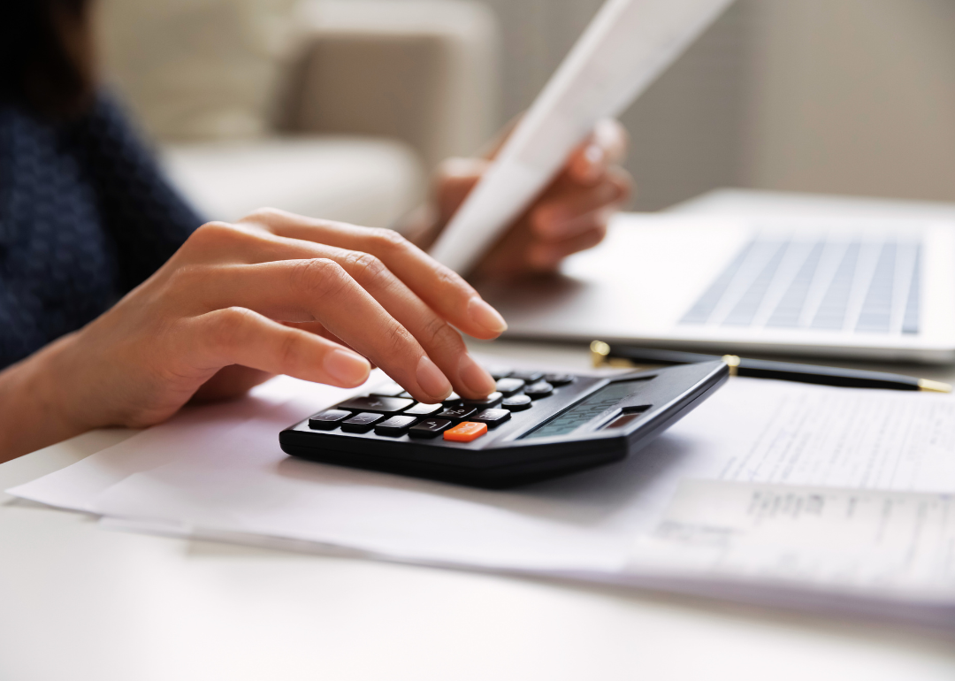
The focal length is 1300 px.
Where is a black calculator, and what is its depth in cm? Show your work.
Location: (504, 423)
Opposite edges: (286, 450), (726, 378)
Size in the image = sqrt((726 - 286)^2 + (450 - 378)^2) = 446 px
Real size ≈ 15.1 cm
Depth = focal length * real size / size in the image = 1300 * 15.1 / 446 = 44.0 cm
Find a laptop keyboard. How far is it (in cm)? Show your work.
Location: (816, 287)
Opposite edges: (694, 302), (918, 282)
Size in the image = sqrt((918 - 694)^2 + (302 - 282)^2) = 225 px
Real size ≈ 11.0 cm
Depth = focal length * real size / size in the image = 1300 * 11.0 / 225 = 63.6 cm
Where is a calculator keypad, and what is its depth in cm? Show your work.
Location: (439, 417)
Opposite edges: (310, 426), (574, 378)
Size in the image = sqrt((574 - 310)^2 + (426 - 378)^2) = 268 px
Real size ≈ 9.4 cm
Depth = focal length * real size / size in the image = 1300 * 9.4 / 268 = 45.6 cm
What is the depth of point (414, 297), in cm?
48.5
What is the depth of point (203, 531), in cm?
41.4
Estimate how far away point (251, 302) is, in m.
0.471
